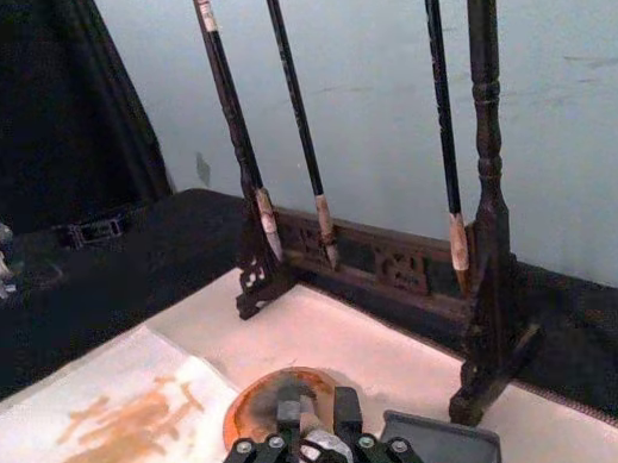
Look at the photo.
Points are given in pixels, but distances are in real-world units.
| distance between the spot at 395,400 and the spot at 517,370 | 0.087 meters. |
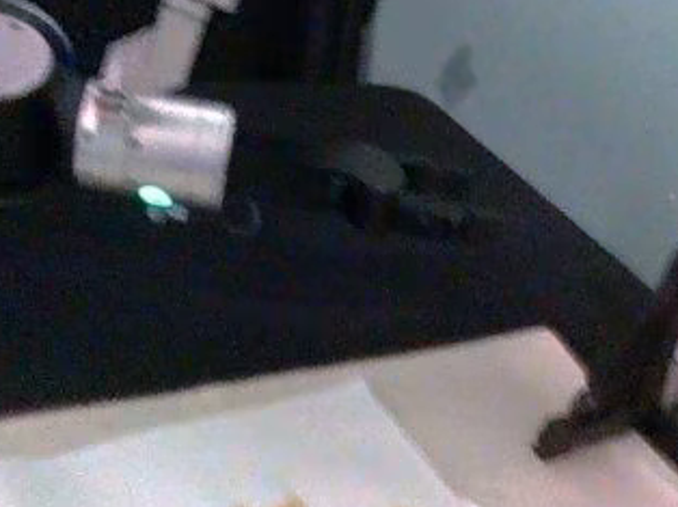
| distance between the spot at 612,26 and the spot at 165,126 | 0.433 meters. |
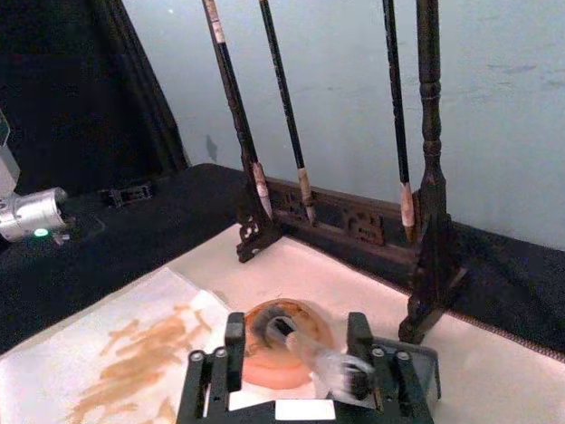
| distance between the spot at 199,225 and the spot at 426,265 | 0.440 meters. |
